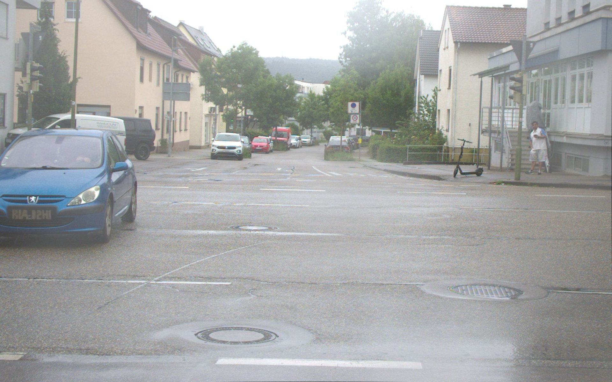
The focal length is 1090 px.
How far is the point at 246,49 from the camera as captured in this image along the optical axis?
7402 cm

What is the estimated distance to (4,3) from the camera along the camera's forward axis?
40439 millimetres

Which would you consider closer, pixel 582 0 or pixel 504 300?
pixel 504 300

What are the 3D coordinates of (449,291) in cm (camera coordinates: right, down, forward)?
(153, 109, 1148)

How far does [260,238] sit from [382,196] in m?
7.26

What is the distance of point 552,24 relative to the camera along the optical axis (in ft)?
142

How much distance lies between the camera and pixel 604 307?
34.6ft

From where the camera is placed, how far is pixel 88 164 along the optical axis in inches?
565

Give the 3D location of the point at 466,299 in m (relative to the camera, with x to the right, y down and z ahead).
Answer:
(1.65, 1.13, 11.10)

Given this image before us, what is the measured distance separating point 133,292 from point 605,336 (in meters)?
4.66

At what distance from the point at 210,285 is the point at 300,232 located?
4.81 metres

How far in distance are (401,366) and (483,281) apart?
4.18 metres

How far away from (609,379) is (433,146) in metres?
63.0

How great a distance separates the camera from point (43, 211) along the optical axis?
46.9 ft

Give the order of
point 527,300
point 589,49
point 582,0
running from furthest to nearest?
point 582,0 > point 589,49 > point 527,300

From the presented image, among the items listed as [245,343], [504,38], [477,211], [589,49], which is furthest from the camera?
[504,38]

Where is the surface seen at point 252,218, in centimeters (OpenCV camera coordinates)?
(-85, 51, 1812)

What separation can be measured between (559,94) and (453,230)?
85.8 ft

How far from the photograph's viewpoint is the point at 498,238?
53.0 feet

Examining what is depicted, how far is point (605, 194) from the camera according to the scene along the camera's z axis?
24229 millimetres

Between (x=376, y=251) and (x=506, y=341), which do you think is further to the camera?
(x=376, y=251)

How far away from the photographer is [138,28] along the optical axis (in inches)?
2409

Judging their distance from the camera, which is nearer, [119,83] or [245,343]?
[245,343]
